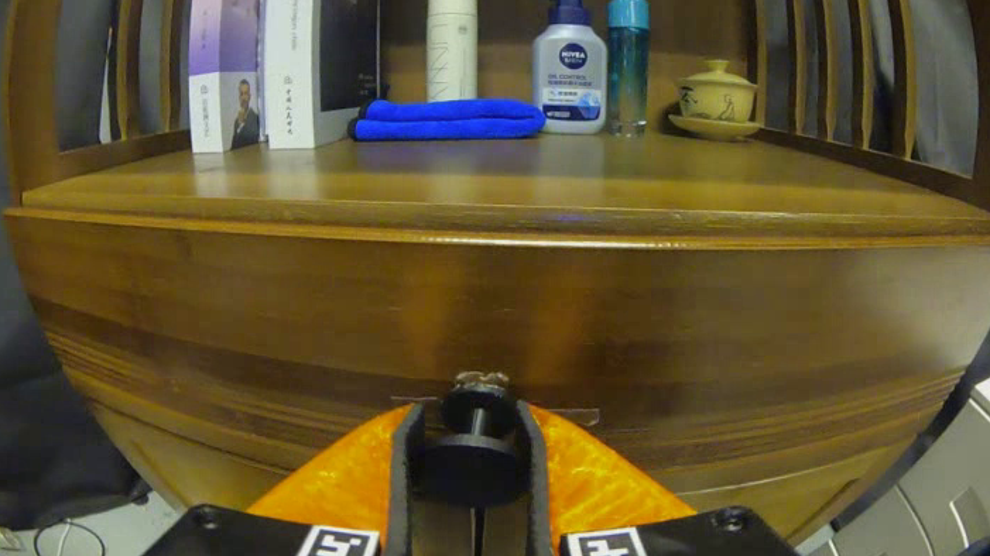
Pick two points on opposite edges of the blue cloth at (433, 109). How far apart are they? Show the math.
Physical size ≈ 13.0 cm
Edges: (363, 109), (541, 111)
Apparent size = √((541 − 363)² + (111 − 109)²) = 178 px
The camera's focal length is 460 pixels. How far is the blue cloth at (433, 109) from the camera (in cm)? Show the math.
Depth = focal length × physical size / apparent size = 460 × 13.0 / 178 = 33.6 cm
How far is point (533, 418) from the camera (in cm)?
12.1
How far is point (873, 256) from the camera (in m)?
0.12
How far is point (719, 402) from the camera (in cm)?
14.9
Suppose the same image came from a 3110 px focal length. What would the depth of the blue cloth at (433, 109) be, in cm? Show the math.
Depth = focal length × physical size / apparent size = 3110 × 13.0 / 178 = 227.1 cm
